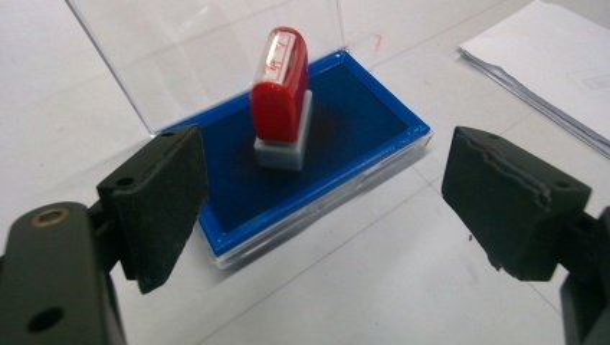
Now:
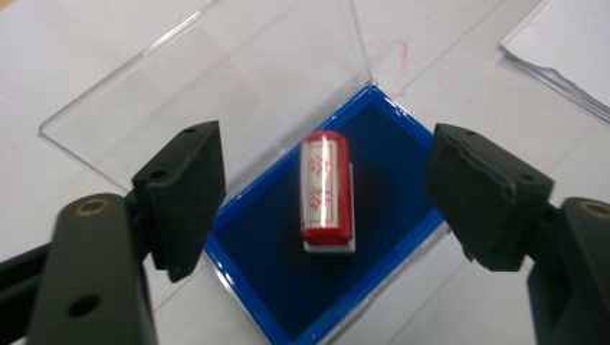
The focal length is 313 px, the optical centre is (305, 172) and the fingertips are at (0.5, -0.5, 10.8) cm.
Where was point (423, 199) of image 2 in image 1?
[372, 137]
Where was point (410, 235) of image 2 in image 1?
[356, 161]
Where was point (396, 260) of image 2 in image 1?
[337, 180]
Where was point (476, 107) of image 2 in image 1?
[433, 87]
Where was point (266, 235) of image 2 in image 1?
[223, 145]
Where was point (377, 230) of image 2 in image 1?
[325, 155]
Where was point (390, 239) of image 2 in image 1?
[336, 163]
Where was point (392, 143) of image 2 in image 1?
[353, 94]
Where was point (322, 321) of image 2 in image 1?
[255, 222]
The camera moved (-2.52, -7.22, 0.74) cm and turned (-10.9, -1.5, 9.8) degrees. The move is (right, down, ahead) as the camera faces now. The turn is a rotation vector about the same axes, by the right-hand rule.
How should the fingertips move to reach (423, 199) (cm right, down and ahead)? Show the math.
Match in image 1: (372, 137)
Lens distortion: small
Without the rotation = (372, 137) rotated by (10.9, 1.5, -9.8) degrees = (371, 62)
Disparity in y = 62 - 199 = -137 px
Pixels from centre = 62 - 172 = -110 px
Depth = (focal length * move down - pixels from centre * move ahead) / disparity = (313 * (-7.22) - (-110) * 0.74) / (-137) = (-2259.86 - (-81.4)) / (-137) = -2178.46 / (-137) = 15.9 cm
Right of the camera = (x - centre x) * depth / focal length = (423 - 305) * 15.9 / 313 = 6.0 cm
Down from the camera = (y - centre y) * depth / focal length = (199 - 172) * 15.9 / 313 = 1.4 cm
From the fingertips = (right, down, depth) - fingertips = (6.0, 1.4, 15.9) - (0.5, -0.5, 10.8) = (5.5, 1.9, 5.1) cm
Would the fingertips close on that exact spot? no
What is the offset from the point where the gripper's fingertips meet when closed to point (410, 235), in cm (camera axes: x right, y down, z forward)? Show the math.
Match in image 1: (356, 161)
Lens distortion: small
Without the rotation = (356, 161) rotated by (10.9, 1.5, -9.8) degrees = (358, 91)
Disparity in y = 91 - 235 = -144 px
Pixels from centre = 91 - 172 = -81 px
Depth = (focal length * move down - pixels from centre * move ahead) / disparity = (313 * (-7.22) - (-81) * 0.74) / (-144) = (-2259.86 - (-59.94)) / (-144) = -2199.92 / (-144) = 15.3 cm
Right of the camera = (x - centre x) * depth / focal length = (410 - 305) * 15.3 / 313 = 5.1 cm
Down from the camera = (y - centre y) * depth / focal length = (235 - 172) * 15.3 / 313 = 3.1 cm
From the fingertips = (right, down, depth) - fingertips = (5.1, 3.1, 15.3) - (0.5, -0.5, 10.8) = (4.6, 3.6, 4.5) cm
Would the fingertips close on that exact spot? no
